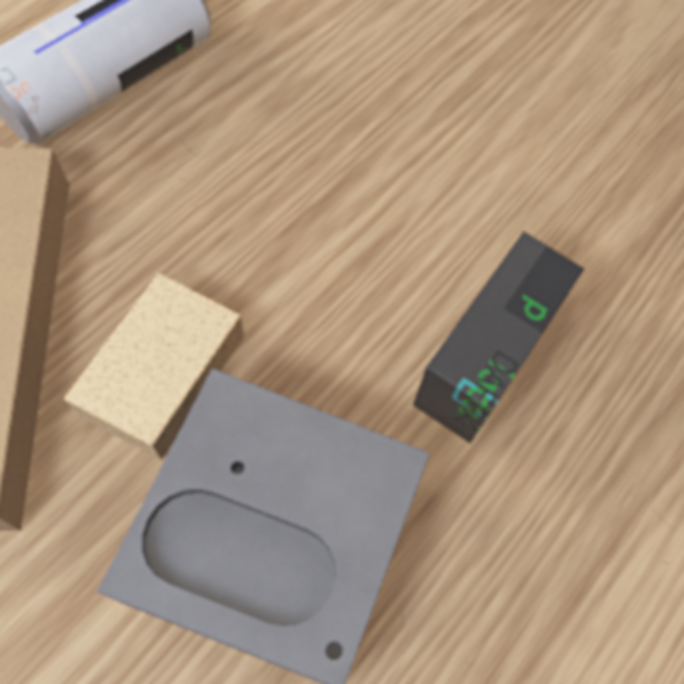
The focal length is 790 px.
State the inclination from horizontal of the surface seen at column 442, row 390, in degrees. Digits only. 89
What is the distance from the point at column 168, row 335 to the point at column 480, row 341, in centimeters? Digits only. 16.0
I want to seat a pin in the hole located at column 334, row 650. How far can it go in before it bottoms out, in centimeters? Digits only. 1.0
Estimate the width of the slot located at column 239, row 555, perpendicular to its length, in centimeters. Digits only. 4.2
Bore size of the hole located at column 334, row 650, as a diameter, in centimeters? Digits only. 0.7
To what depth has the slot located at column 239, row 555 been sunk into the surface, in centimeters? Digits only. 0.9
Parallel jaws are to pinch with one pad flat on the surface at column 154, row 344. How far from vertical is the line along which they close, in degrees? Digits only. 0
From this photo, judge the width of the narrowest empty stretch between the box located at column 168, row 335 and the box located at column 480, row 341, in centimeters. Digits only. 10.1
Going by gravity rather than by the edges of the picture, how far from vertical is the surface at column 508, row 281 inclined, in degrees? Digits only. 90
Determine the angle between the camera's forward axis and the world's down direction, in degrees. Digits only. 24
